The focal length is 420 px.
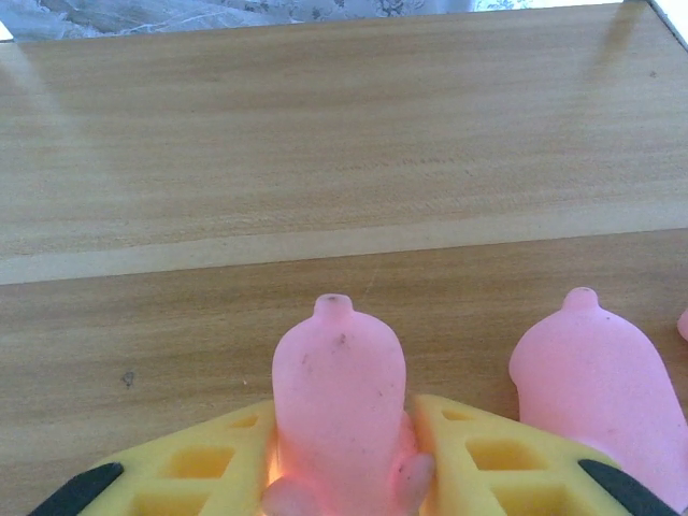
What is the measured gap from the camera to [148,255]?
0.410 ft

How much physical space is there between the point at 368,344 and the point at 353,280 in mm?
42

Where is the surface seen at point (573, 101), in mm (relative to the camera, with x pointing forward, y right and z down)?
(155, 85, -59)

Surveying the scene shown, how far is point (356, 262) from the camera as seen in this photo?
0.403 feet

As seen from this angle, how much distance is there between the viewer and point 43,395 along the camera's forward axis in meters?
0.10

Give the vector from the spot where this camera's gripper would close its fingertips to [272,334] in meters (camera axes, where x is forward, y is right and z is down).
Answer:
(0.019, -0.021, -0.015)

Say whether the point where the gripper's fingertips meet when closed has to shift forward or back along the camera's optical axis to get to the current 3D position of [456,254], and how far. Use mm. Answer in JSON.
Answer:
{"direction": "forward", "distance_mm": 30}

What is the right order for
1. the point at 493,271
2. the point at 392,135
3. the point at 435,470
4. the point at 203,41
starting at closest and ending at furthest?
the point at 435,470 → the point at 493,271 → the point at 392,135 → the point at 203,41

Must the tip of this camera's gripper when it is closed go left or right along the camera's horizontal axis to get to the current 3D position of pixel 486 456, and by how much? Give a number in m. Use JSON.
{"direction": "right", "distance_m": 0.023}

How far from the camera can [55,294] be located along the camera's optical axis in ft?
0.39

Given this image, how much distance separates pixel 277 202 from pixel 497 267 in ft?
0.23

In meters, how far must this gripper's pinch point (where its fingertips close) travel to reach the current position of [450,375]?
0.03

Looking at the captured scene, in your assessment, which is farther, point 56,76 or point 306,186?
point 56,76

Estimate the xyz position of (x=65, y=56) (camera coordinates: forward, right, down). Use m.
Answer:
(0.172, -0.116, -0.084)

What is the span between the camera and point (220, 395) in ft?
0.34

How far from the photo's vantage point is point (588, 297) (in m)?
0.10

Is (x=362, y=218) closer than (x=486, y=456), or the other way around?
(x=486, y=456)

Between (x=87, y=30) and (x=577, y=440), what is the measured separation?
22.30 inches

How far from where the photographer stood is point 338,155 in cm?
14.3

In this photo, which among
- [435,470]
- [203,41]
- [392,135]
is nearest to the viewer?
[435,470]

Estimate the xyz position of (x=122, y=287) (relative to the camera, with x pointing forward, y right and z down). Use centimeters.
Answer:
(12.0, -6.4, 0.8)

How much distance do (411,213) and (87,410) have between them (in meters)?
0.10

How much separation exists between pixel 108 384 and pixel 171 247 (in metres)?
0.04

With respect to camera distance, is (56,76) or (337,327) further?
(56,76)

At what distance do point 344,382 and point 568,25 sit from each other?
18.6 cm

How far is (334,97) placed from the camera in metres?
0.16

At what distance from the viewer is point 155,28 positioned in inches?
17.70
